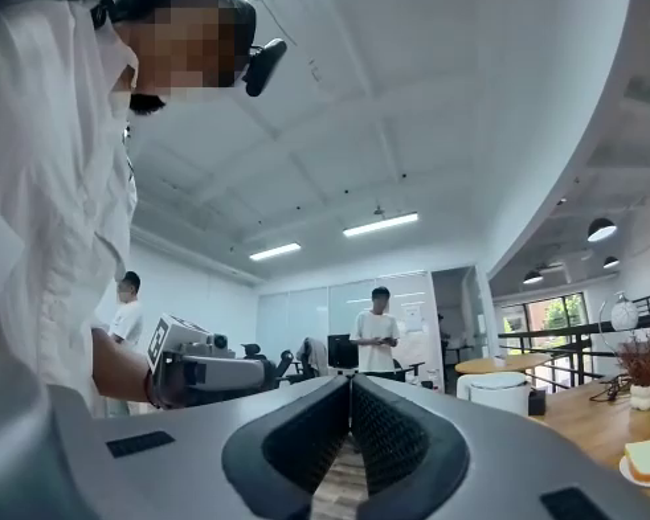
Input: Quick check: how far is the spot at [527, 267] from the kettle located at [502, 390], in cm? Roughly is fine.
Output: 683
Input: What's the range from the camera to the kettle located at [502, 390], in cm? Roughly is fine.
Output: 26
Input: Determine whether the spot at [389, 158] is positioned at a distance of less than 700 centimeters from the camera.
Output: yes
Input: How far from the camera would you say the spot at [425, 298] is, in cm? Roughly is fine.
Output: 354
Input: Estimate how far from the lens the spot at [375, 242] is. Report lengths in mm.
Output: 4345
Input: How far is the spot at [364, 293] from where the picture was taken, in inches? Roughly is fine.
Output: 162
